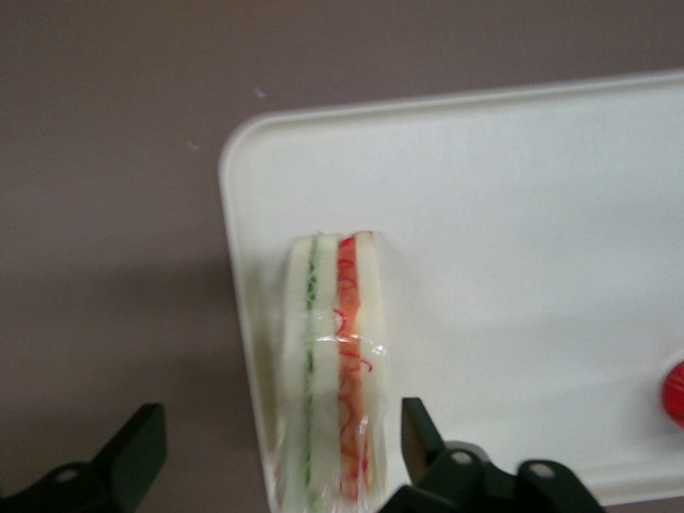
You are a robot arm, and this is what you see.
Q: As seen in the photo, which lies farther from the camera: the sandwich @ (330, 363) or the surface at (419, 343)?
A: the surface at (419, 343)
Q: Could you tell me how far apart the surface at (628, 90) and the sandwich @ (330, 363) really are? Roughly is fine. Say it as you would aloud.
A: two hundred forty-seven millimetres
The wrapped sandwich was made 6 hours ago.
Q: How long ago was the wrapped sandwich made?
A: 6 hours ago
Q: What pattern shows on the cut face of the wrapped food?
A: Pale, green and red stripes
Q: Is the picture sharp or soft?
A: Soft and slightly blurry
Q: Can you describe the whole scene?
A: A sandwich in clear wrapping lies in a white tray on a brownish surface. Part of a round red object shows at the right edge, and two black gripper fingers reach in from the bottom.
